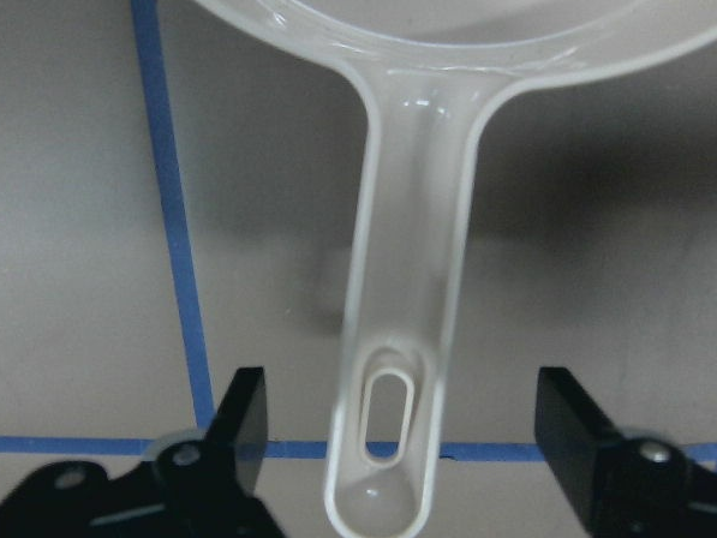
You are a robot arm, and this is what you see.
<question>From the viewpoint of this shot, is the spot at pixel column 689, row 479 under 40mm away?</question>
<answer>no</answer>
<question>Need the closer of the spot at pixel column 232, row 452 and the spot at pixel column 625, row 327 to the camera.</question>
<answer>the spot at pixel column 232, row 452</answer>
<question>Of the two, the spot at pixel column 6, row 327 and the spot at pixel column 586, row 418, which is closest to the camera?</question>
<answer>the spot at pixel column 586, row 418</answer>
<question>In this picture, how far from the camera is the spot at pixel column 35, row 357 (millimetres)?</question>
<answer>~250mm</answer>
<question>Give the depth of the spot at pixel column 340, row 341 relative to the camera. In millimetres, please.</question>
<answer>~238mm</answer>
